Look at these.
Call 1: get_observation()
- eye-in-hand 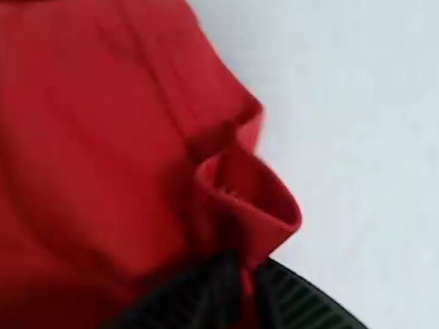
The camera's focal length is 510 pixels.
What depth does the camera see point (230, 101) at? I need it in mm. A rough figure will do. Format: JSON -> {"value_mm": 146}
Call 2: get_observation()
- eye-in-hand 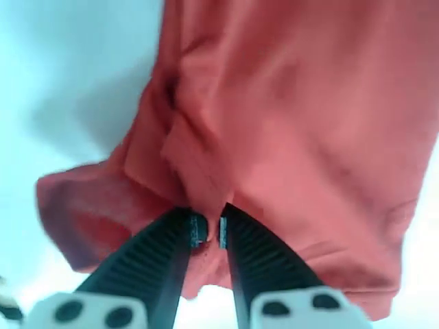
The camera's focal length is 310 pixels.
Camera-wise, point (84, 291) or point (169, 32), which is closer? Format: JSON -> {"value": "point (84, 291)"}
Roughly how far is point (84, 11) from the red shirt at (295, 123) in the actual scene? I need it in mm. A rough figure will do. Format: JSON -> {"value_mm": 110}
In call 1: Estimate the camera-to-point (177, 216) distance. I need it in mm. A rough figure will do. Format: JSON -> {"value_mm": 144}
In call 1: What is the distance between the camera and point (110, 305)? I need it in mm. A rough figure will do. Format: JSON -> {"value_mm": 141}
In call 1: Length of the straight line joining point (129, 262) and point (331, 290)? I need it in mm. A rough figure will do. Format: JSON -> {"value_mm": 64}
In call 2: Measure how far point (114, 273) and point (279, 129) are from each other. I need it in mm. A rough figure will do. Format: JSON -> {"value_mm": 99}
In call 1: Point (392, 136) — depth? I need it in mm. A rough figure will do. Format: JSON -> {"value_mm": 153}
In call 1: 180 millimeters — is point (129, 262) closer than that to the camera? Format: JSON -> {"value": true}
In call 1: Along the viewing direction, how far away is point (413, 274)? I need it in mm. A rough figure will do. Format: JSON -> {"value_mm": 156}
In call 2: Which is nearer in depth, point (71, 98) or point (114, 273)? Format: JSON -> {"value": "point (114, 273)"}
